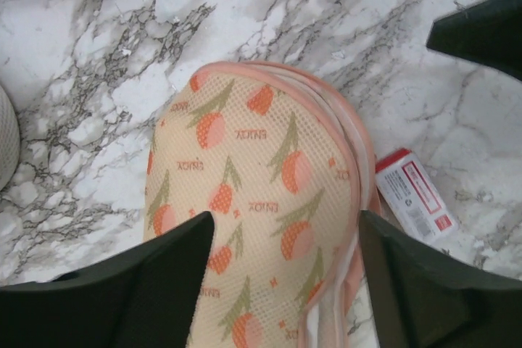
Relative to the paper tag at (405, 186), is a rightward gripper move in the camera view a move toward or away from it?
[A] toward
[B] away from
A
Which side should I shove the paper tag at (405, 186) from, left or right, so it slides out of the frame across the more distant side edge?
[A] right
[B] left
A
